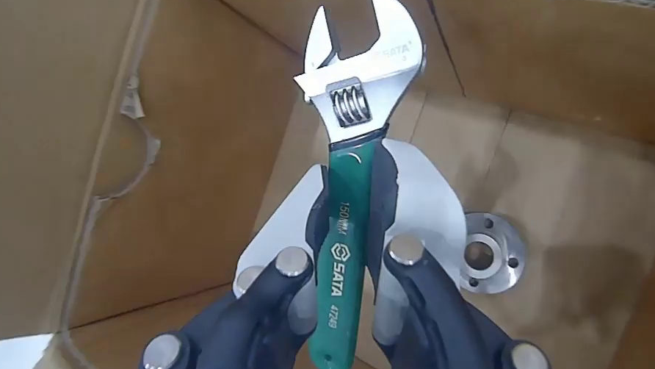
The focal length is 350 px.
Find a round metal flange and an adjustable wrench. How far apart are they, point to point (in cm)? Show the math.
Round metal flange: at (488, 259), depth ≈ 23.5 cm
Adjustable wrench: at (356, 89), depth ≈ 12.3 cm
Difference in the image plane ≈ 12.6 cm
Depth difference = 23.5 - 12.3 = 11.2 cm
Straight-line distance = √(difference in the image plane² + depth difference²) = √(12.6² + 11.2²) = 16.9 cm
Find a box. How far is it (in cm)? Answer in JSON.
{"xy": [6, 89], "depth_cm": 15.0}
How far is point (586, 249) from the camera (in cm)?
22.3
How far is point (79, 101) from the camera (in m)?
0.176
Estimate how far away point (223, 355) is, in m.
0.066
